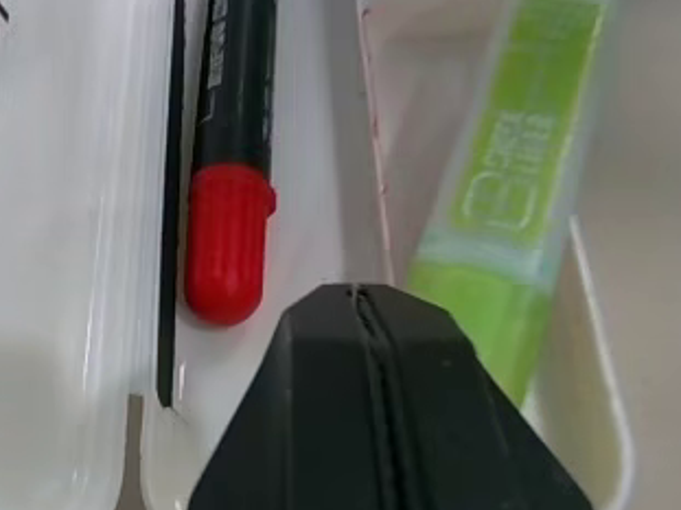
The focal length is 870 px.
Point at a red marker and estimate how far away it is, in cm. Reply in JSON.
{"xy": [233, 193], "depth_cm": 17.9}
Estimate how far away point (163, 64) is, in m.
0.198
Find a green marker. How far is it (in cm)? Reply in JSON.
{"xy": [485, 265], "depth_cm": 16.2}
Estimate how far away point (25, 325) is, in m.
0.143
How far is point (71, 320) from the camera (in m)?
0.156
